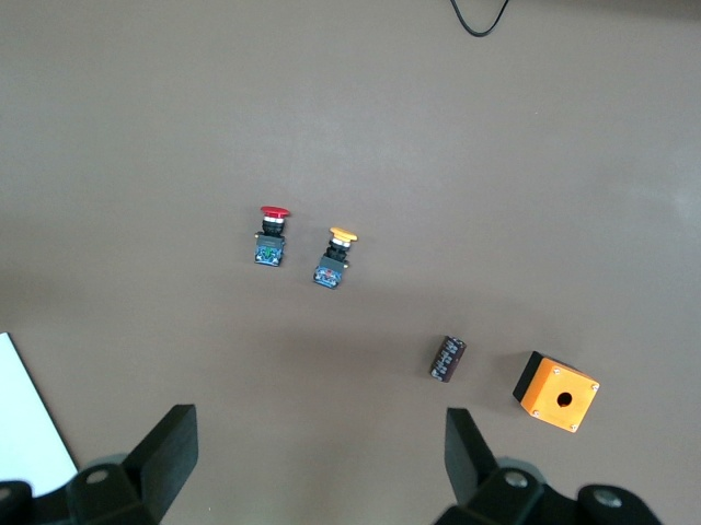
How far is the red-capped button @ column 274, row 212 from the tool's pointing line, up or down, in the wrist camera image? In centimetres, please. Number only. Count down as positive. Answer: -8.1
Sideways, where's the red-capped button @ column 274, row 212 compared to the fingertips? In centimetres, please. Number only. Count right as positive. Answer: -9.1
Is the gripper going to be short of the red-capped button @ column 274, row 212 even after moving 82 cm in the direction it points? Write 1 for yes and 0 for no. Answer: 0
